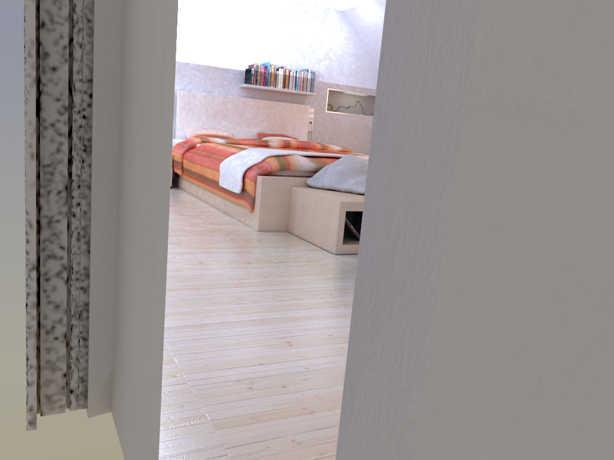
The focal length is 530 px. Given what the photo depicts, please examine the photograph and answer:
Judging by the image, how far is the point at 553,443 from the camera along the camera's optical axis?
3.16ft

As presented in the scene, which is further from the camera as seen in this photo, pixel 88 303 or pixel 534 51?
pixel 88 303

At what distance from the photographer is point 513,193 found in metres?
0.79

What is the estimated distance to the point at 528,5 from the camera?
73 centimetres

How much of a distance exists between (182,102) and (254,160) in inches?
105

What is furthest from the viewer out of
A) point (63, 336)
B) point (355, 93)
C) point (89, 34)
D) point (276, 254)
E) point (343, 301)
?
point (355, 93)

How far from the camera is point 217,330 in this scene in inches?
68.9

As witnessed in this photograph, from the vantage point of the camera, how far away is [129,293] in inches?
39.2

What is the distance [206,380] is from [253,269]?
3.82ft

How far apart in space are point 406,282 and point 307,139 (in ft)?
20.2

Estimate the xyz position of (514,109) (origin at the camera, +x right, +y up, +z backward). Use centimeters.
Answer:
(29, 17, -75)

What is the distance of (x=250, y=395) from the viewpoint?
135cm

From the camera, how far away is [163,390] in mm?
1329

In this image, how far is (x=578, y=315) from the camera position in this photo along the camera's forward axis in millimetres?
919

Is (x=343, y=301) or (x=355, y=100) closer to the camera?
(x=343, y=301)

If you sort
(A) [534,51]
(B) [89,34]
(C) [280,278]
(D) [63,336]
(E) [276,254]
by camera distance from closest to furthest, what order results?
1. (A) [534,51]
2. (B) [89,34]
3. (D) [63,336]
4. (C) [280,278]
5. (E) [276,254]

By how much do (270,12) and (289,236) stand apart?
3919 mm

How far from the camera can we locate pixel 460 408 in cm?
83

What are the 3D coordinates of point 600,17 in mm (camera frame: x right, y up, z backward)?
(439, 318, -795)

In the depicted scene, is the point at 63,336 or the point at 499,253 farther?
the point at 63,336

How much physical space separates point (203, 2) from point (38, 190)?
5.45 meters

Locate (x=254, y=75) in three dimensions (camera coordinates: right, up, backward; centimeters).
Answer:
(-61, 179, -615)

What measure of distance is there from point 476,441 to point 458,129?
51 cm
